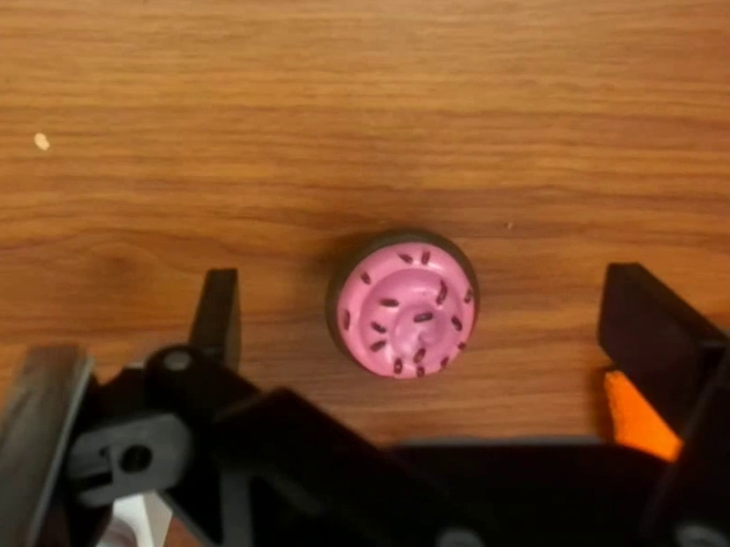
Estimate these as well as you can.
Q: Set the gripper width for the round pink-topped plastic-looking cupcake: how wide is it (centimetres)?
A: 5.0
